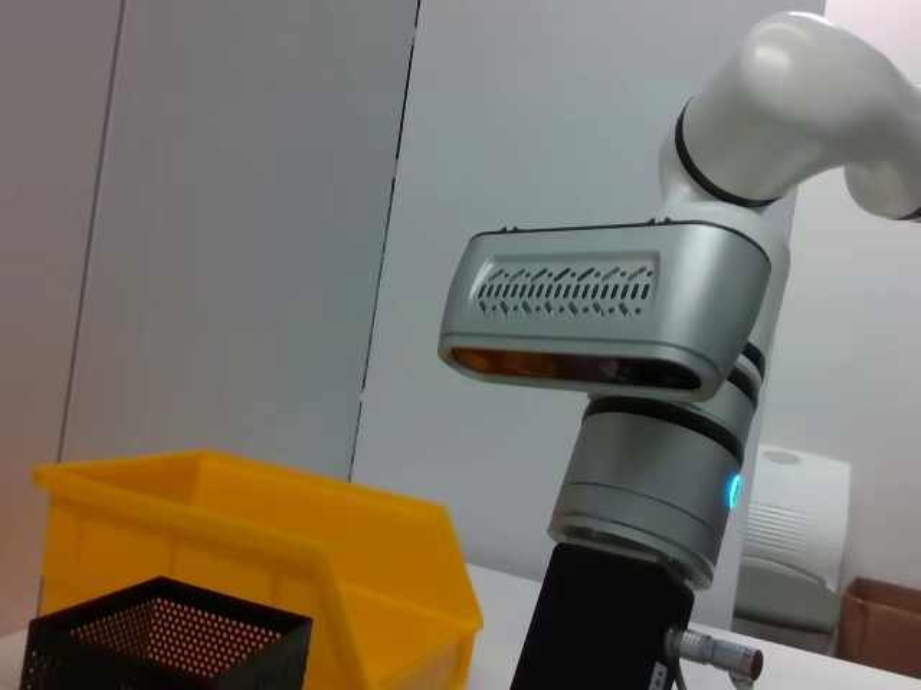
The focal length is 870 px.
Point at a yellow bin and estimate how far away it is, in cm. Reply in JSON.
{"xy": [353, 557], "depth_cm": 53.6}
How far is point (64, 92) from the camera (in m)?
0.52
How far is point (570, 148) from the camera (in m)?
0.88
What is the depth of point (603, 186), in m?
0.87
